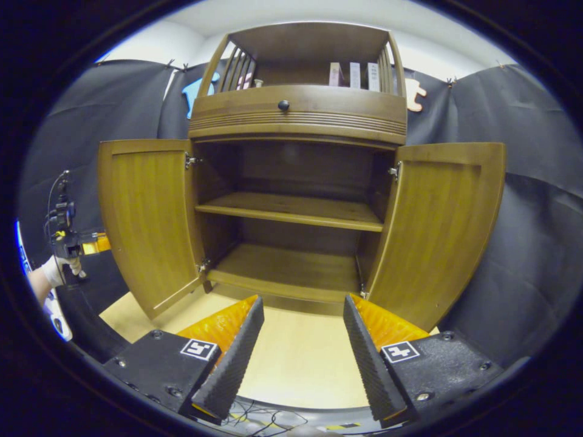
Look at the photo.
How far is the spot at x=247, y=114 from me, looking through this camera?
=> About 40.7cm
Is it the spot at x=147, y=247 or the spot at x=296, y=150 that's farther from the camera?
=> The spot at x=296, y=150
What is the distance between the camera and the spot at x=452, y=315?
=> About 63.2cm
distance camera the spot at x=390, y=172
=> About 39.1cm
